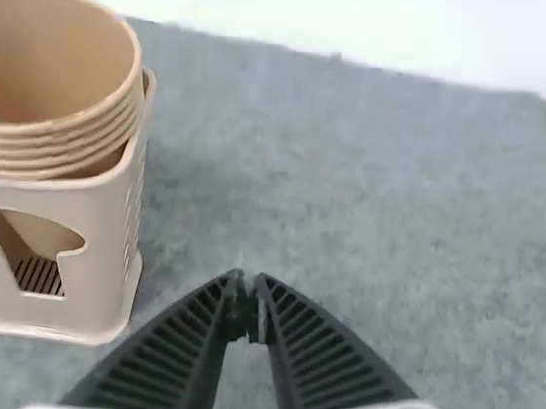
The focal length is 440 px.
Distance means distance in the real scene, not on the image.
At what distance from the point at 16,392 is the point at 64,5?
0.652 feet

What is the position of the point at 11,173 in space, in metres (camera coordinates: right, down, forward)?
(-0.101, -0.012, 0.175)

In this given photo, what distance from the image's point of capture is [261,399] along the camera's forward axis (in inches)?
10.61

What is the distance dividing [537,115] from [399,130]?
201 mm

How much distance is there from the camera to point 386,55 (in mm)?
541

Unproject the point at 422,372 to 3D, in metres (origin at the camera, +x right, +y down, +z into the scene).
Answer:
(0.102, 0.115, 0.305)

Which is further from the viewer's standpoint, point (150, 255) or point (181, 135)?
point (181, 135)

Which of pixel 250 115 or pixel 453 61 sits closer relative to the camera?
pixel 250 115

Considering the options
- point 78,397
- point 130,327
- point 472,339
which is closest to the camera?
point 78,397

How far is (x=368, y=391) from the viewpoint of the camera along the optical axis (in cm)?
8.3

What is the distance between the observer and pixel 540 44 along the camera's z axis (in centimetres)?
53.2

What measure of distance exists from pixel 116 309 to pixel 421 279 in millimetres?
224

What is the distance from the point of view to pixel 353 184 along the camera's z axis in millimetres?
386

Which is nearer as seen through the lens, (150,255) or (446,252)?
(150,255)

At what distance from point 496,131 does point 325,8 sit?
0.232 metres

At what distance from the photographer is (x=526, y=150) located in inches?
18.66

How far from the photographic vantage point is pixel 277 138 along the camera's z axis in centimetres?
39.4

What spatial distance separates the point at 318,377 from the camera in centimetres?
8.7

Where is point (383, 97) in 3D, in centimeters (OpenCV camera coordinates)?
(11.7, -11.3, 46.6)

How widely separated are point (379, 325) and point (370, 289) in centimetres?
2.7

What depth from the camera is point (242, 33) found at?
508 millimetres

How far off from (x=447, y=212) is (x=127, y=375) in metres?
0.360

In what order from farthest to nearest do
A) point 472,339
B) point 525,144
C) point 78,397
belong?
point 525,144
point 472,339
point 78,397
